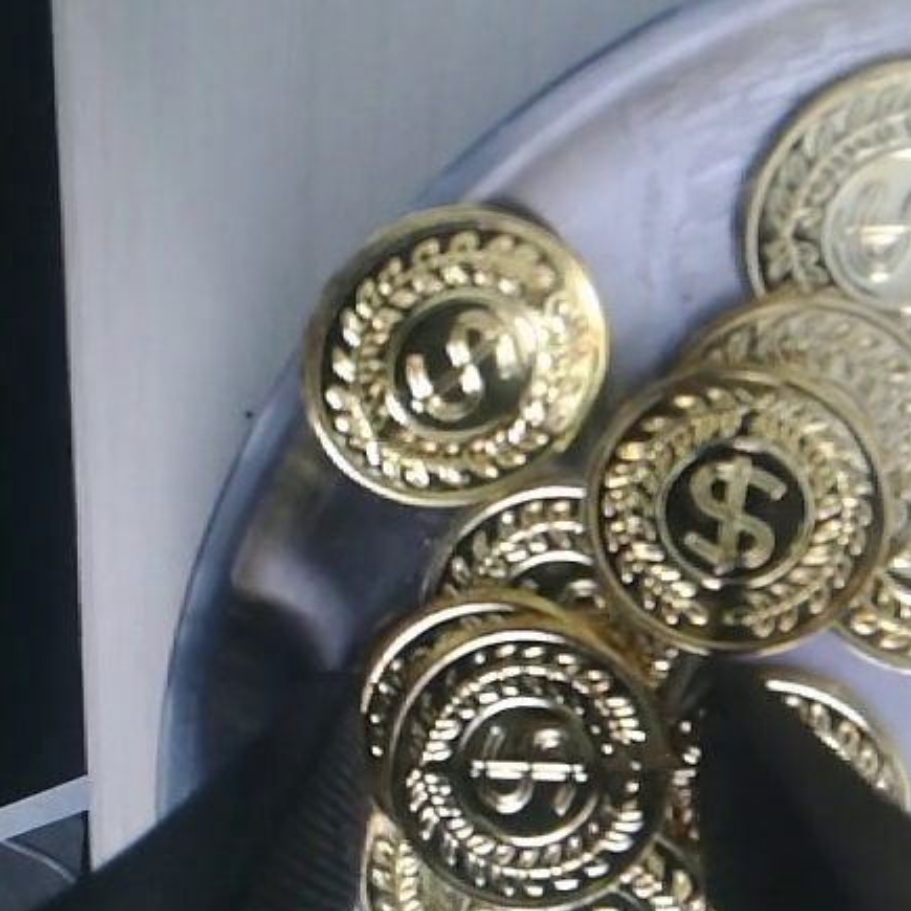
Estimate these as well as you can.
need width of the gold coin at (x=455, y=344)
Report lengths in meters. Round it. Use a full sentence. The real-world width of the gold coin at (x=455, y=344) is close to 0.03 meters.
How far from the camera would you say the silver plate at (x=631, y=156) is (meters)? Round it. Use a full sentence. Along the camera's viewing axis, the silver plate at (x=631, y=156) is 0.11 meters out.
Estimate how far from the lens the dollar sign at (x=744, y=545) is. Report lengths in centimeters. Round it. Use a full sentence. The range from the camera to the dollar sign at (x=744, y=545) is 12 centimeters.
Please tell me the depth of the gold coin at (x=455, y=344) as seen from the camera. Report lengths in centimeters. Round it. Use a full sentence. The camera sees the gold coin at (x=455, y=344) at a depth of 11 centimeters.
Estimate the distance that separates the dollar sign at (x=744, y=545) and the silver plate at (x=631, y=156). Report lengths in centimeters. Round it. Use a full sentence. The straight-line distance between the dollar sign at (x=744, y=545) and the silver plate at (x=631, y=156) is 5 centimeters.
